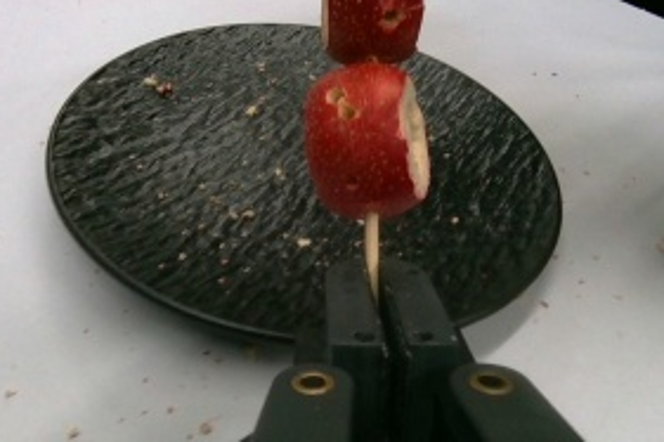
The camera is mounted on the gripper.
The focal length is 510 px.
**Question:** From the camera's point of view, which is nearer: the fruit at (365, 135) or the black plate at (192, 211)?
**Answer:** the fruit

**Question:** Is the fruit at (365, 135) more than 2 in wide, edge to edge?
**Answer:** no

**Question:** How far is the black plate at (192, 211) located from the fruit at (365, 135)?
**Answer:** approx. 119 mm

